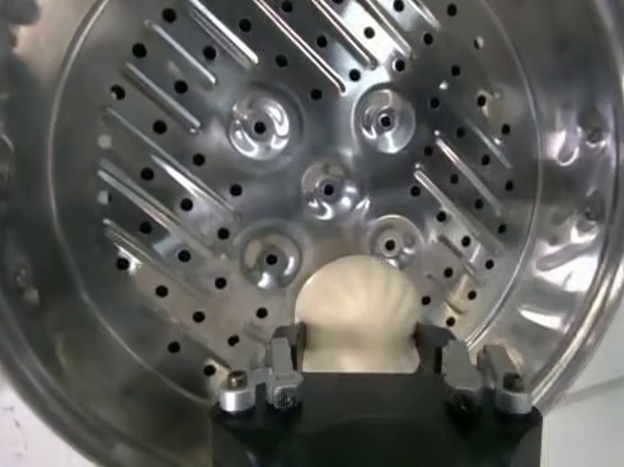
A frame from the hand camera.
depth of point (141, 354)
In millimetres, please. 230
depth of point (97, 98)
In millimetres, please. 211
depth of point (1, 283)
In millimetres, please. 170
